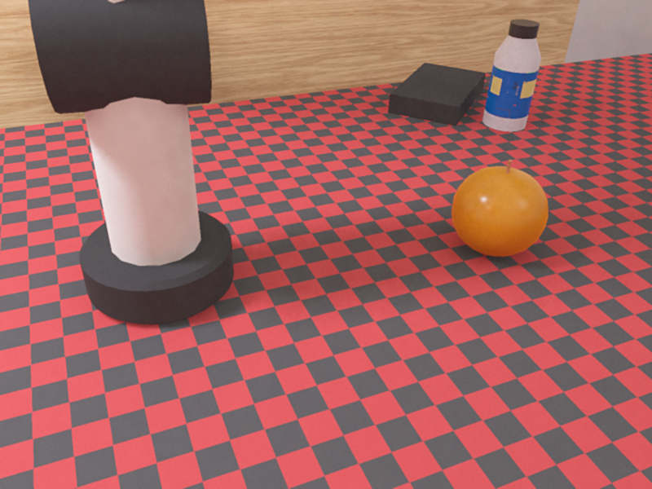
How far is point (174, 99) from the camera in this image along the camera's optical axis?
335 millimetres

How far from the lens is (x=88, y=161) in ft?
1.91

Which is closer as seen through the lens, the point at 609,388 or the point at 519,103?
the point at 609,388

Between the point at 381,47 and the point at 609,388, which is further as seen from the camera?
the point at 381,47

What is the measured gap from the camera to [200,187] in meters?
0.55

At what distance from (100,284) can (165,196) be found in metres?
0.07

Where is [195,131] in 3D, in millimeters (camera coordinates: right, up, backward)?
(-141, 121, -648)

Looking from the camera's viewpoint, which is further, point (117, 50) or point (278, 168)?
point (278, 168)

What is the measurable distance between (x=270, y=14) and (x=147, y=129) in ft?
2.00

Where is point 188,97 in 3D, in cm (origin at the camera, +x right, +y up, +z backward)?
(-7.7, 8.2, -33.6)

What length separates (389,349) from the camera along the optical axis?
1.250 feet

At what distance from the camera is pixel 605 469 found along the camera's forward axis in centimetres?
31.2

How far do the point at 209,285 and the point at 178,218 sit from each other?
0.158 feet

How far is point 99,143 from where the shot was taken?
345 mm

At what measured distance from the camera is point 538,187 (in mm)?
442

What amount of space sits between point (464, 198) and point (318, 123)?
275 millimetres

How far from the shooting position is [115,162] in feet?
1.14
